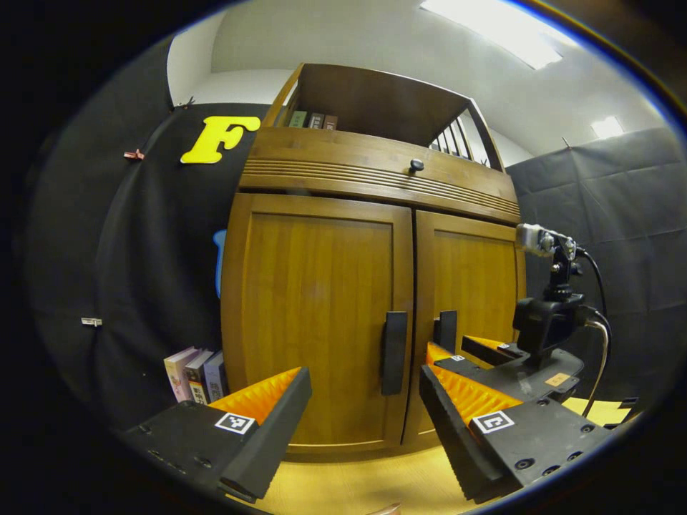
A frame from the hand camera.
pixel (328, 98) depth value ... 61 cm
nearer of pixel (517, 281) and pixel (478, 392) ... pixel (478, 392)
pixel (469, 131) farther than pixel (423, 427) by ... 97 cm
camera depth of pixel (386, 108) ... 64 cm
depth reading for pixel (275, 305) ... 30 cm
